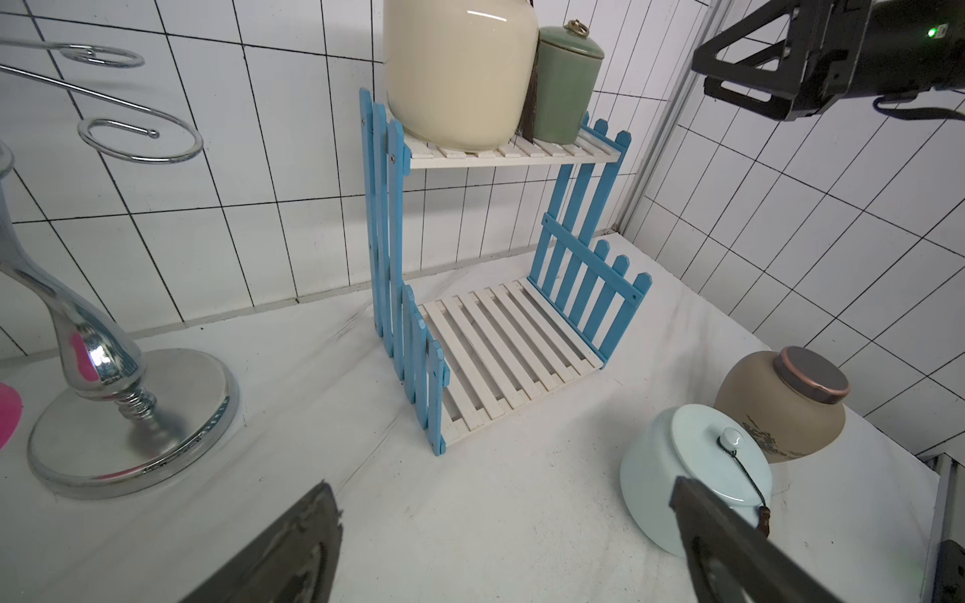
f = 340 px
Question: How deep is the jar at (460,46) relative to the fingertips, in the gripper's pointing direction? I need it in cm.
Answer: around 23.0 cm

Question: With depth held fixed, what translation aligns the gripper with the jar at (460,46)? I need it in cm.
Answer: 2.6 cm left, 13.2 cm up

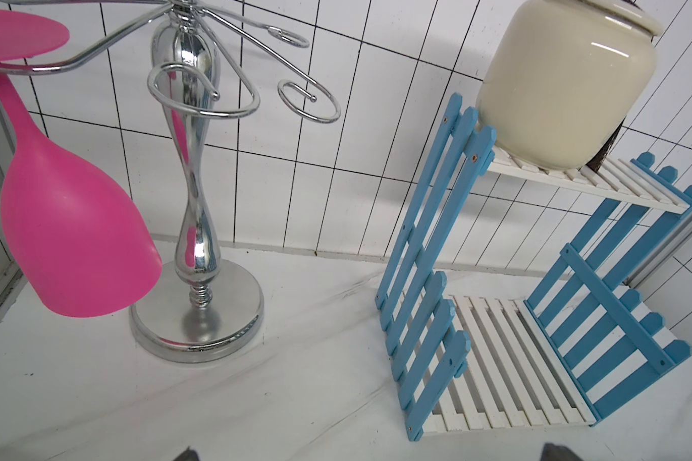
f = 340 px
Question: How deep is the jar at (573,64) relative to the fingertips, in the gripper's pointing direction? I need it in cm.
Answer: around 23.1 cm

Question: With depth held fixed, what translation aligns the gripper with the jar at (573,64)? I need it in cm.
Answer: 15.8 cm right, 10.1 cm up

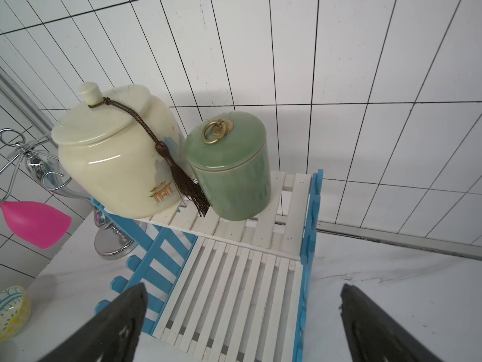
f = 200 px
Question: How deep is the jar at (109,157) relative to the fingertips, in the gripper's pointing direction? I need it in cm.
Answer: around 11.3 cm

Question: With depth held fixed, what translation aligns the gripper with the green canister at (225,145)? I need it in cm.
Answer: 1.7 cm left, 3.6 cm up

